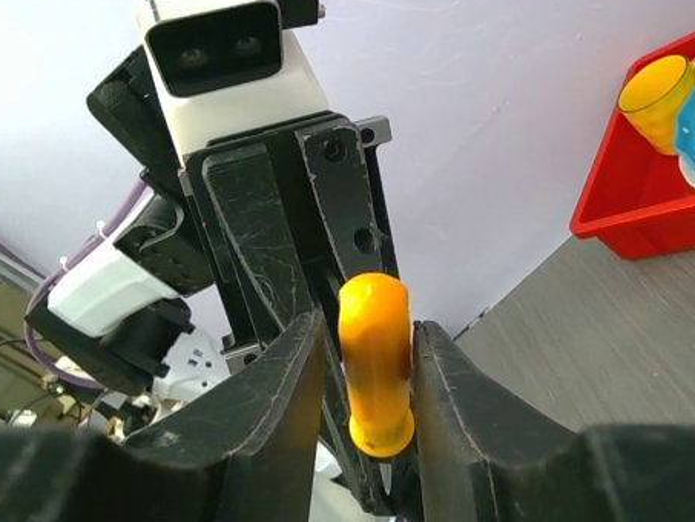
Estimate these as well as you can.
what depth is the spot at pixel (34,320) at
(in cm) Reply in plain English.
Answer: In this image, the depth of the spot at pixel (34,320) is roughly 50.6 centimeters.
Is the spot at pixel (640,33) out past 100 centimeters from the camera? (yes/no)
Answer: No
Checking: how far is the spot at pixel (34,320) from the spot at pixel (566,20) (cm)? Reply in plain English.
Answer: As the crow flies, the spot at pixel (34,320) to the spot at pixel (566,20) is 66.4 centimeters.
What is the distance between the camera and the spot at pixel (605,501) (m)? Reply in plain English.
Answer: The depth of the spot at pixel (605,501) is 0.033 meters.
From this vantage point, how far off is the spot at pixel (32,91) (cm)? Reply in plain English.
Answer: Along the camera's viewing axis, the spot at pixel (32,91) is 72.8 centimeters out.
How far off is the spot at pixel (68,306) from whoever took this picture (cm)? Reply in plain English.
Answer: Seen from the camera, the spot at pixel (68,306) lies at a depth of 49.1 centimeters.
